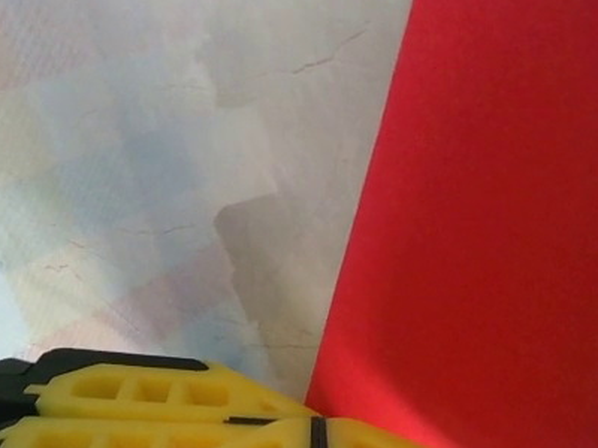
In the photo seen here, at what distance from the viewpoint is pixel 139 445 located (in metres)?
0.109

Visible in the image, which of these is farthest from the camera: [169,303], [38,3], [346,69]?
[169,303]

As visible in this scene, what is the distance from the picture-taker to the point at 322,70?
3.63 inches

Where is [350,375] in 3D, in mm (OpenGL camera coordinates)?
(10, -30, -117)

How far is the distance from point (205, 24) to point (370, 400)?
7.8cm

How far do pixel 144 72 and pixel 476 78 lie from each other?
0.080m

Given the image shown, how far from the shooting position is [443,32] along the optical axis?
7.4 centimetres

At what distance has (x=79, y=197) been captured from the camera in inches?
7.25

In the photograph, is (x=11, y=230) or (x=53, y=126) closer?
(x=53, y=126)

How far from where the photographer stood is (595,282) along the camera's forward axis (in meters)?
0.072

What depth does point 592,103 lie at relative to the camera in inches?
2.53

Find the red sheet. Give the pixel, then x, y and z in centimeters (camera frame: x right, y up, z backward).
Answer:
[586,165], at (3.3, 0.7, -6.7)

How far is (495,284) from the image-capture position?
83 mm

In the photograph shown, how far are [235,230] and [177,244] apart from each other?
2.8 cm

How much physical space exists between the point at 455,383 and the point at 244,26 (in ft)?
0.229

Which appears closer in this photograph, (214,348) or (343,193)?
(343,193)

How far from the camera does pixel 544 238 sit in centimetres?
7.5

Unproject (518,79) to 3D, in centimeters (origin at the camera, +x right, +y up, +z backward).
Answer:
(2.6, 1.7, -6.9)
